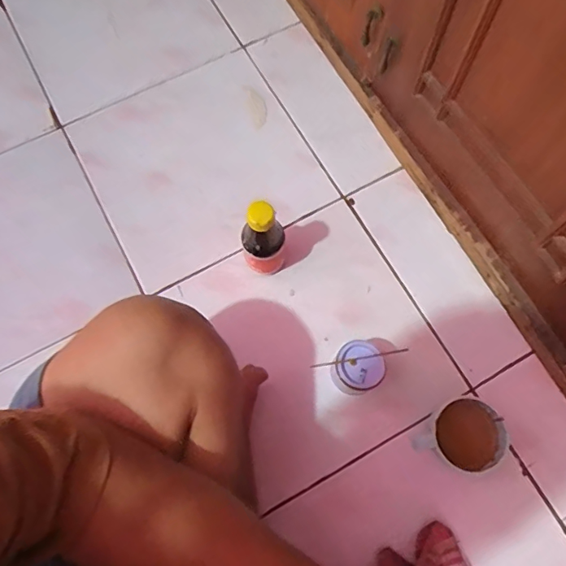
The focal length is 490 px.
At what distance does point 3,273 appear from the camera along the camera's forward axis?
0.679 m

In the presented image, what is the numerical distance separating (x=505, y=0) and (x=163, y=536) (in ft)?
1.637

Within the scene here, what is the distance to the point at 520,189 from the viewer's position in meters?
0.522

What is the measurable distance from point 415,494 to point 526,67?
45.6 cm

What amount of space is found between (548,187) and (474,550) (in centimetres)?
39.9

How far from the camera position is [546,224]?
20.08 inches

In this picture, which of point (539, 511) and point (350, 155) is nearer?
point (539, 511)

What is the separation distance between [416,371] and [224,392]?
0.927 feet

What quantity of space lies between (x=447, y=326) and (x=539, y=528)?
246 mm

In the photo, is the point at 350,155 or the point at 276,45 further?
the point at 276,45

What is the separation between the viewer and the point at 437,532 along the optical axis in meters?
0.520

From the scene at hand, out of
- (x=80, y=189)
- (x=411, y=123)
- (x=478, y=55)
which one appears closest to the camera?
(x=478, y=55)

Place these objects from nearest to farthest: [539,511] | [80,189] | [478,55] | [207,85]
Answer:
[478,55] < [539,511] < [80,189] < [207,85]

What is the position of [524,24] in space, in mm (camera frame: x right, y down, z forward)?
(202, -216, 407)

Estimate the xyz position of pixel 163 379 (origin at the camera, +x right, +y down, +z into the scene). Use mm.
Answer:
(-98, 79, 398)

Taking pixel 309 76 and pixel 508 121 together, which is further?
pixel 309 76

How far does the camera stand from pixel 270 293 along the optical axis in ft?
2.084

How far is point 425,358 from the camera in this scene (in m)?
0.606

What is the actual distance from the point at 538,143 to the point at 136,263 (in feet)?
1.848

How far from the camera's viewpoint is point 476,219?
0.604 meters

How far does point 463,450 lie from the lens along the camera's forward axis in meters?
0.513

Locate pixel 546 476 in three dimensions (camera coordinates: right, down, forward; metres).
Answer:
(0.303, 0.222, 0.561)

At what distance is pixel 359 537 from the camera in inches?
21.68
